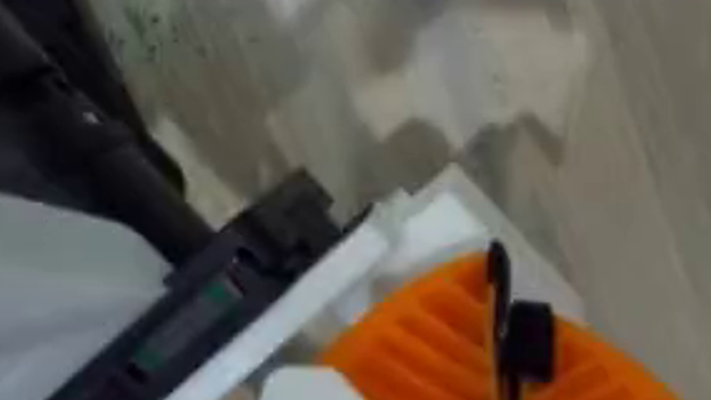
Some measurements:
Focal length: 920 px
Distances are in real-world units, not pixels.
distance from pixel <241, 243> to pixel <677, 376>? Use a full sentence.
As the crow flies, pixel <241, 243> to pixel <677, 376> is 0.249 metres.
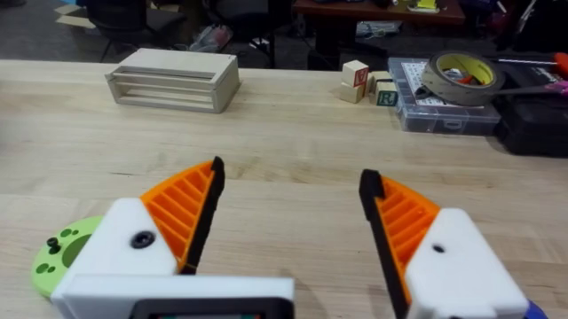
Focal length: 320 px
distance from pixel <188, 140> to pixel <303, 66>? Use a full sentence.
As the crow flies, pixel <188, 140> to pixel <303, 66> is 2.374 metres.
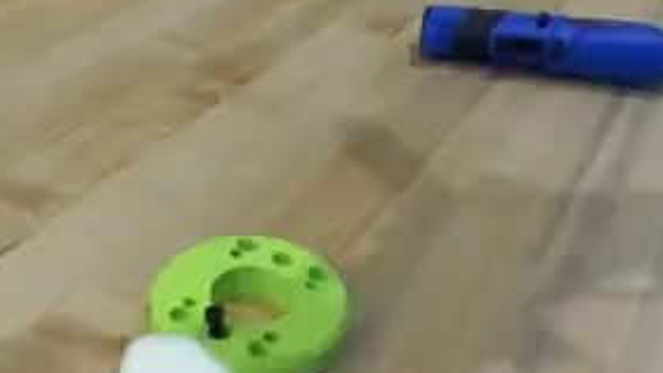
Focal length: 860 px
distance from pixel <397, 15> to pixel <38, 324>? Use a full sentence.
As the crow flies, pixel <397, 15> to pixel <38, 324> is 0.424 metres.
